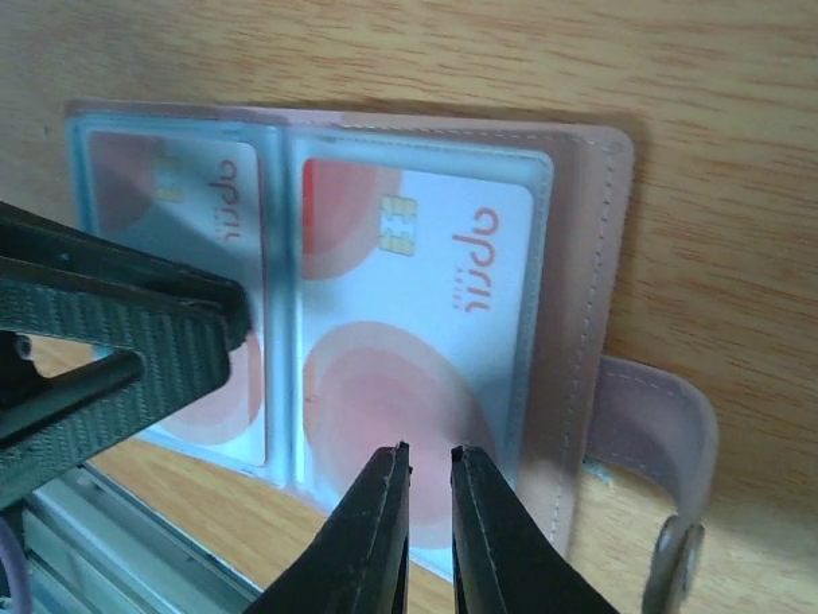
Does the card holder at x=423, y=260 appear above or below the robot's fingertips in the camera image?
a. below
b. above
b
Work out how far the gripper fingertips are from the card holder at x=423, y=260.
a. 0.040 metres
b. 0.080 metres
a
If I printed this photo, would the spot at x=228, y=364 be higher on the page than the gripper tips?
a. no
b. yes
b
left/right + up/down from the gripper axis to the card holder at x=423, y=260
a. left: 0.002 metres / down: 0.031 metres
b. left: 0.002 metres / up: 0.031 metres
b
